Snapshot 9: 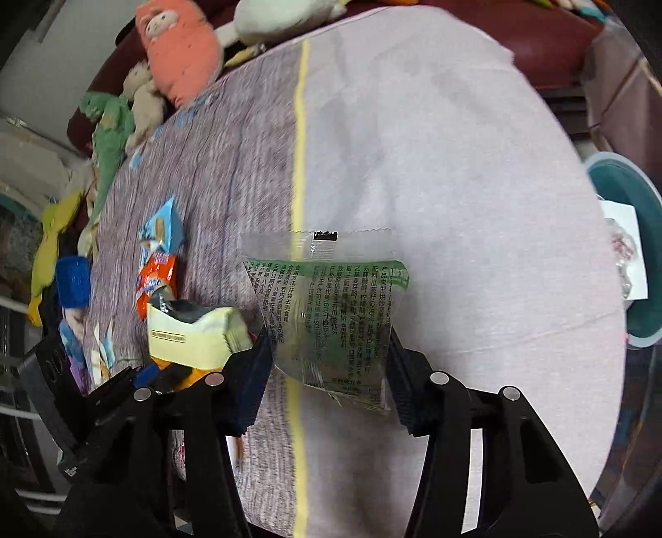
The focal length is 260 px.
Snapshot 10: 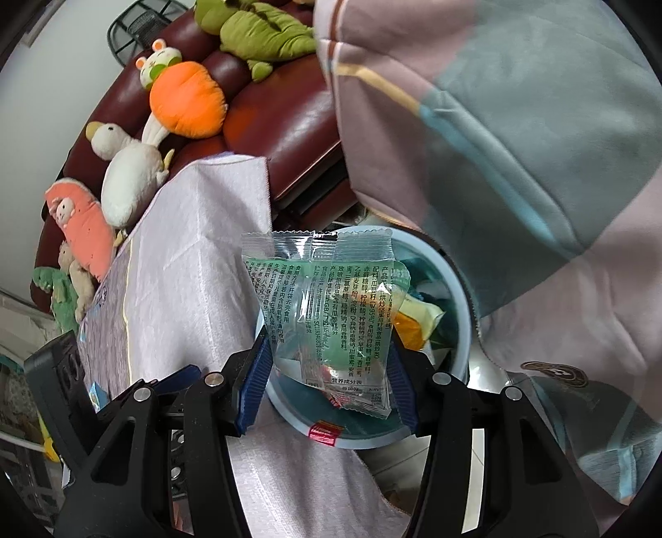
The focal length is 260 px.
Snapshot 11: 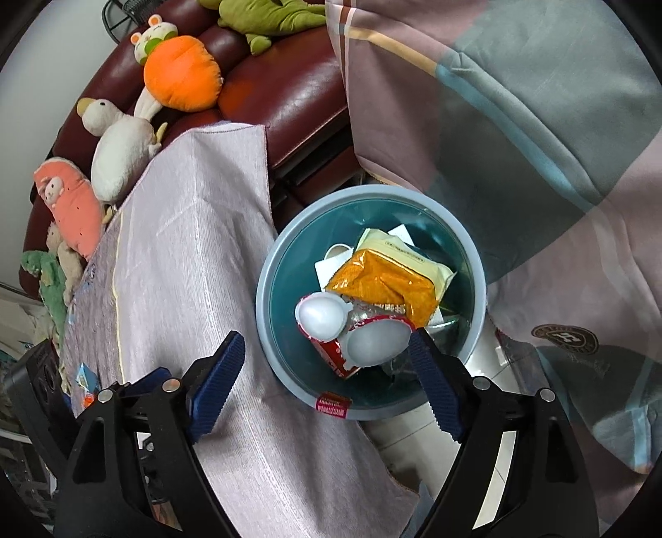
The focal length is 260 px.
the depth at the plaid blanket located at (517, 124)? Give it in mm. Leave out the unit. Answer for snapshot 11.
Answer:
107
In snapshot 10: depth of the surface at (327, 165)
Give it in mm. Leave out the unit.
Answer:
519
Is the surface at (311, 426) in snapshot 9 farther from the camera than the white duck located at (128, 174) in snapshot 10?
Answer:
no
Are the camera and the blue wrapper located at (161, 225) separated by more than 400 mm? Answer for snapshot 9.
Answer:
no
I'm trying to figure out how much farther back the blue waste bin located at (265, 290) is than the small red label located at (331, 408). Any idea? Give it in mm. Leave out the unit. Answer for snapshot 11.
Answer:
68
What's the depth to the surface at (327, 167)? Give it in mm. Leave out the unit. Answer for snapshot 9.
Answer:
211
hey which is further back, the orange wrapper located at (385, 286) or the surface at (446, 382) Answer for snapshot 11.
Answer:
orange wrapper located at (385, 286)
